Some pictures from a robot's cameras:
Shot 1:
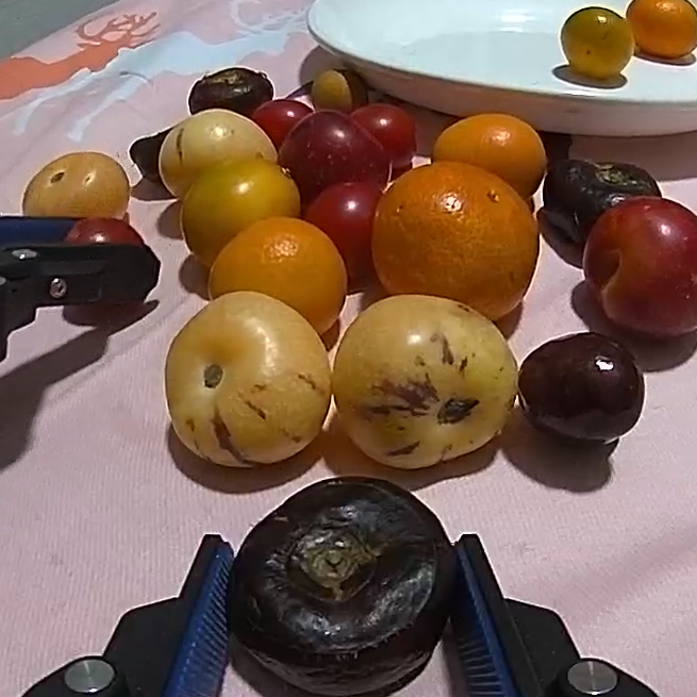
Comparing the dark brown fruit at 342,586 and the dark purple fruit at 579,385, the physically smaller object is the dark purple fruit.
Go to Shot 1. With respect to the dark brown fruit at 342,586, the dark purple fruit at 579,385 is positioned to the right in the frame.
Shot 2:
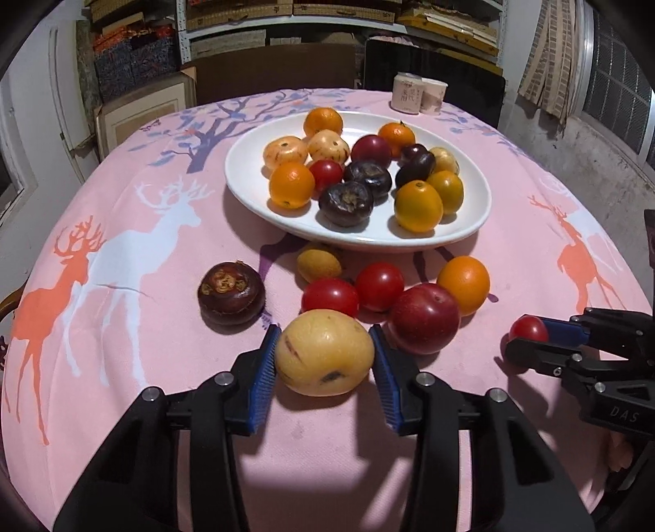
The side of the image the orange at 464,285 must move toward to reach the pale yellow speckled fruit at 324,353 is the left.
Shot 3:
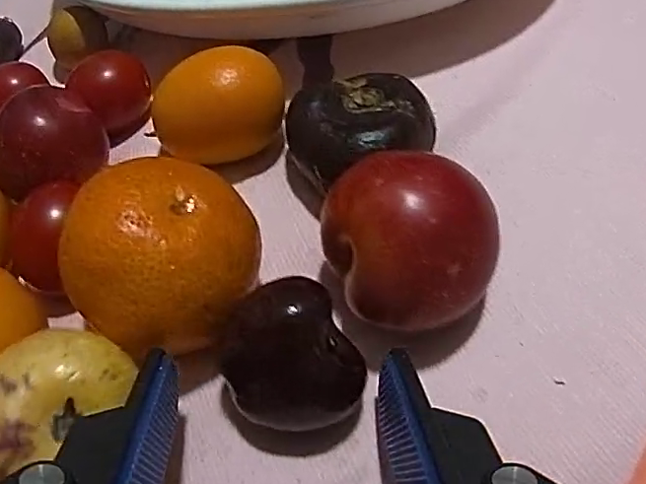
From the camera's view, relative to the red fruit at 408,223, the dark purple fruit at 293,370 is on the left.
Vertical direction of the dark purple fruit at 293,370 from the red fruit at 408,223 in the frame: down
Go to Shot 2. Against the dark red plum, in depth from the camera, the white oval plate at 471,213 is farther.
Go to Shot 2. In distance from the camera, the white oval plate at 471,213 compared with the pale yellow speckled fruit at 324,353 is farther.
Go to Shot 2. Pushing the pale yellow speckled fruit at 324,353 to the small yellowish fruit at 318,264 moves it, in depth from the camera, farther
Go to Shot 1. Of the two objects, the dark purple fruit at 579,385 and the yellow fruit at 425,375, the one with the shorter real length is the dark purple fruit.
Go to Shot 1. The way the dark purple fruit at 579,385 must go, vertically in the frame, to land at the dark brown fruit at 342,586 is down.
